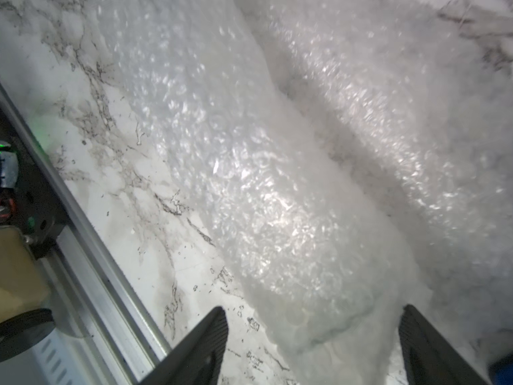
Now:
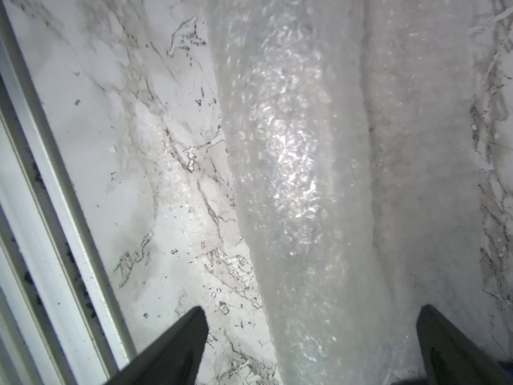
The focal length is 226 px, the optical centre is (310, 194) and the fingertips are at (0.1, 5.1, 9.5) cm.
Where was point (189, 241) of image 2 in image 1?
[201, 273]
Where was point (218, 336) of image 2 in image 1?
[260, 356]
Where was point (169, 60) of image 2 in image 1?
[140, 148]
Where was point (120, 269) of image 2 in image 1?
[167, 323]
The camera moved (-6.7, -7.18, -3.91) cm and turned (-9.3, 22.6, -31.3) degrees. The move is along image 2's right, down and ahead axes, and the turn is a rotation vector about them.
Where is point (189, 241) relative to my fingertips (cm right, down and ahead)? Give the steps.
Same point in image 1: (201, 273)
Lens distortion: small
With the camera's turn undone = (201, 273) rotated by (9.3, -22.6, 31.3) degrees = (37, 137)
Parallax in x = 37 - 189 = -152 px
Pixels from centre = 37 - 310 = -273 px
Depth = (focal length * move right - pixels from centre * move ahead) / parallax = (226 * (-6.7) - (-273) * (-3.91)) / (-152) = (-1514.2 - 1067.43) / (-152) = -2581.63 / (-152) = 17.0 cm
Right of the camera: about -9.1 cm
Down from the camera: about 3.3 cm
From the fingertips = (right, down, depth) - fingertips = (-9.1, 3.3, 17.0) - (0.1, 5.1, 9.5) = (-9.2, -1.8, 7.5) cm
Between the fingers? no
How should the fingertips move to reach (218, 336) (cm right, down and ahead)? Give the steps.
Same point in image 1: (260, 356)
Lens distortion: small
With the camera's turn undone = (260, 356) rotated by (9.3, -22.6, 31.3) degrees = (78, 259)
Parallax in x = 78 - 218 = -140 px
Pixels from centre = 78 - 310 = -232 px
Depth = (focal length * move right - pixels from centre * move ahead) / parallax = (226 * (-6.7) - (-232) * (-3.91)) / (-140) = (-1514.2 - 907.12) / (-140) = -2421.32 / (-140) = 17.3 cm
Right of the camera: about -7.0 cm
Down from the camera: about 10.2 cm
From the fingertips = (right, down, depth) - fingertips = (-7.0, 10.2, 17.3) - (0.1, 5.1, 9.5) = (-7.1, 5.1, 7.8) cm
Between the fingers? no
